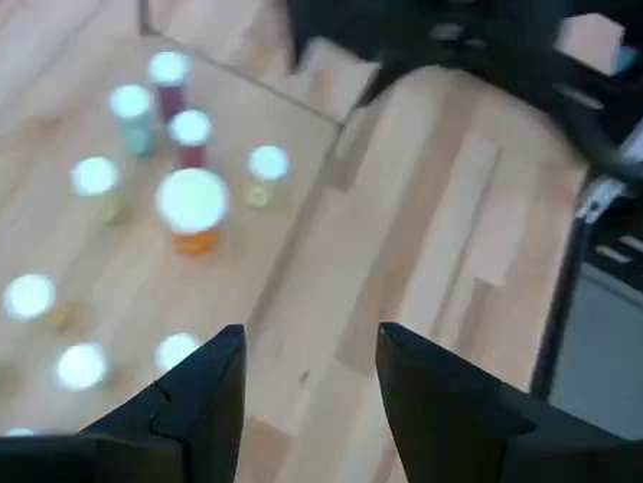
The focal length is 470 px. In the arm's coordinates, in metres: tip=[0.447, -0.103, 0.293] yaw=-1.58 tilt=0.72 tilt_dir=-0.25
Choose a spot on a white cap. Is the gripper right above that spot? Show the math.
White cap: at (192, 196)
Going straight down, the gripper lands at: (208, 408)
Error right in the picture ≈ -0.026 m
Error up in the picture ≈ 0.132 m
Picture right, in the arm's axes = (cos(yaw), sin(yaw)) = (cos(-1.58), sin(-1.58)) = (-0.009, -1.000)
Picture up, in the arm's axes = (-sin(yaw), cos(yaw)) = (1.000, -0.009)
Move = error right × picture right + error up × picture up = -0.026 × (-0.009, -1.000) + 0.132 × (1.000, -0.009) = (0.132, 0.025) m
New position = tip + move = (0.447, -0.103) + (0.132, 0.025) = (0.579, -0.078) m
Distance to move = √(0.132² + 0.025²) = 0.134 m
Lined up (within 0.02 m)? 0.134 ≥ 0.02, so no
